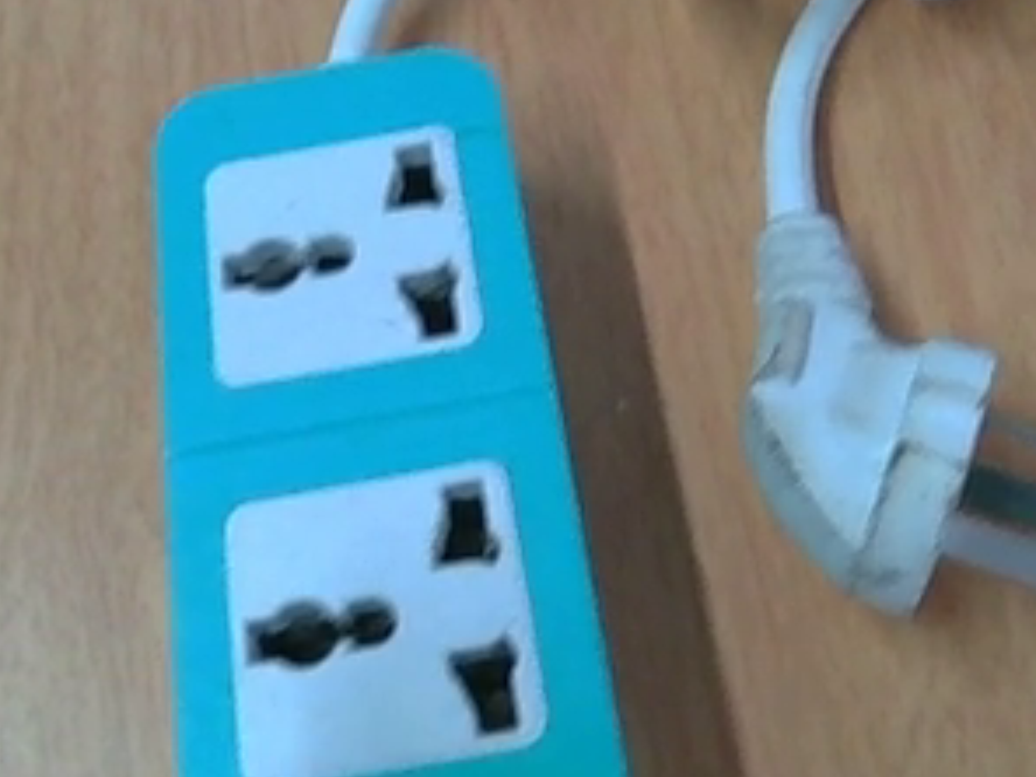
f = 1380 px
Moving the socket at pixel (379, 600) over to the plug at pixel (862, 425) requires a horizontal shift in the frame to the right.
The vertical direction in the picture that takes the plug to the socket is down.
